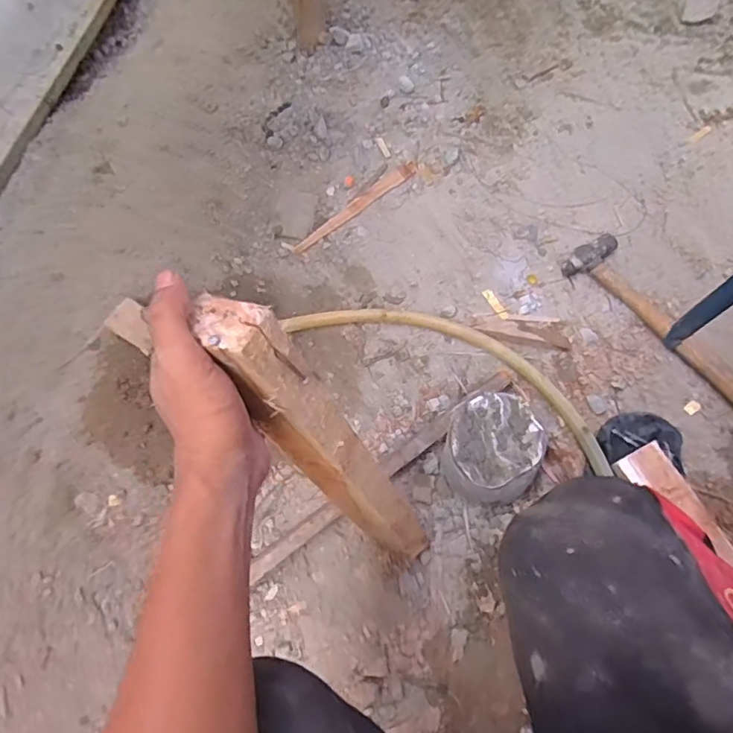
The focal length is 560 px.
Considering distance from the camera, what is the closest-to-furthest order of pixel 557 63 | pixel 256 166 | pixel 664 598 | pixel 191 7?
pixel 664 598
pixel 256 166
pixel 557 63
pixel 191 7

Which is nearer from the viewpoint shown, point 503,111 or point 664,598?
point 664,598

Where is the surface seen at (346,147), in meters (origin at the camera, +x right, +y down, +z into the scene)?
(-0.036, -0.400, 1.030)

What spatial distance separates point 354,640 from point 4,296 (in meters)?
0.74

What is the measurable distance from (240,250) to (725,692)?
81.8cm

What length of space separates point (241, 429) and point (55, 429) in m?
0.60

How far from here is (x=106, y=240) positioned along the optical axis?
0.94 metres

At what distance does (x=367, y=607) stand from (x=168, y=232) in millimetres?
666

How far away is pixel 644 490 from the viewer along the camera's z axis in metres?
0.37

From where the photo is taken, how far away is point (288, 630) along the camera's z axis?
0.66m

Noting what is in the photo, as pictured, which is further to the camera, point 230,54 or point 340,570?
point 230,54

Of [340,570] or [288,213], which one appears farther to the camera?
[288,213]

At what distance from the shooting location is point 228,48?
1.18 metres

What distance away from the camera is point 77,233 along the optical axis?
37.54 inches

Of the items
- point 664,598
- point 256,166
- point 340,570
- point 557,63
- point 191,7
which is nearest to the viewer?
point 664,598

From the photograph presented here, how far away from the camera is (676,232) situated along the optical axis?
89.7 cm

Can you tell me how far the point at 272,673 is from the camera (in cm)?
34.2

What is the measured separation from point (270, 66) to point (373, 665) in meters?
1.09

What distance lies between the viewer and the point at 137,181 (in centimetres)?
100.2

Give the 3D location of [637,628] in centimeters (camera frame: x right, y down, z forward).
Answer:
(15.0, 14.5, 31.2)

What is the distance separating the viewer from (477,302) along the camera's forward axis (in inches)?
33.73

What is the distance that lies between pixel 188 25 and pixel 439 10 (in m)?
0.55

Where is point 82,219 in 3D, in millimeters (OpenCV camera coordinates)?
(-489, -253, 969)
